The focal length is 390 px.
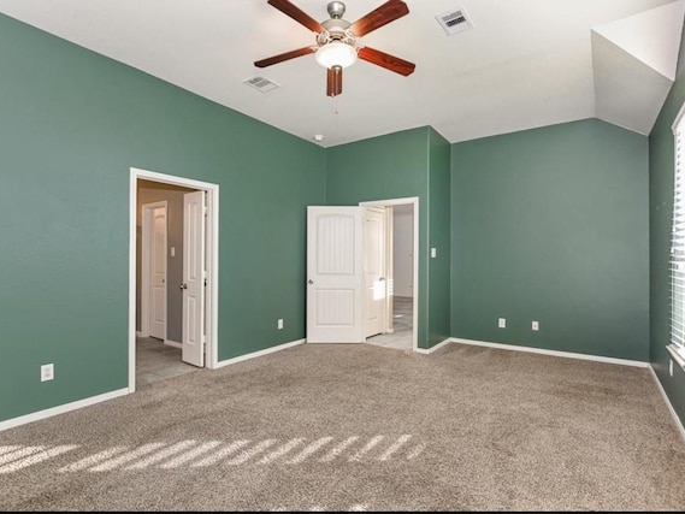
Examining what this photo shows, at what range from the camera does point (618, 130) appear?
4.62 meters

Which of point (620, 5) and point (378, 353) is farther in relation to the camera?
point (378, 353)

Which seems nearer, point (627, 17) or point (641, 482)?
point (641, 482)

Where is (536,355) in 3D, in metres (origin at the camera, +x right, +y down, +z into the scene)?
(2.45, 1.25, 4.98)

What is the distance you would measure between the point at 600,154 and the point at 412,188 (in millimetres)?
2242

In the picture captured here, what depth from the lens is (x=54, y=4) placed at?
8.82ft

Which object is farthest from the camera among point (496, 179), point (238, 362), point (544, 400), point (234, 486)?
point (496, 179)

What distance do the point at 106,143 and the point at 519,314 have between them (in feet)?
16.8

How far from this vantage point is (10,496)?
2004mm

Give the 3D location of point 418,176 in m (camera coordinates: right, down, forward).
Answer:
(1.00, -1.06, 5.17)

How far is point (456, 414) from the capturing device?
10.2 feet

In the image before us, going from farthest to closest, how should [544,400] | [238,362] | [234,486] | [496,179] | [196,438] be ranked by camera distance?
[496,179], [238,362], [544,400], [196,438], [234,486]

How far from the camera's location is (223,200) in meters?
4.42

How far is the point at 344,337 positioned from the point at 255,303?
145 centimetres

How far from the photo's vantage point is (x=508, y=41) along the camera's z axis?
10.1 feet

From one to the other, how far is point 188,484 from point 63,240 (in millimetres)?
2192

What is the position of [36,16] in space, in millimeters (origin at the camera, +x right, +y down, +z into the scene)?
(-2227, -1753, 2818)

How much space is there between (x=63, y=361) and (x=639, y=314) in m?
5.83

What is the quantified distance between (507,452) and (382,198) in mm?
3654

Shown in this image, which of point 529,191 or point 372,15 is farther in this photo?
point 529,191

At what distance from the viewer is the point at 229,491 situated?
2.06 meters

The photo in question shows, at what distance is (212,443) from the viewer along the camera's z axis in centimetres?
259

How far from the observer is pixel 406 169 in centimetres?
527
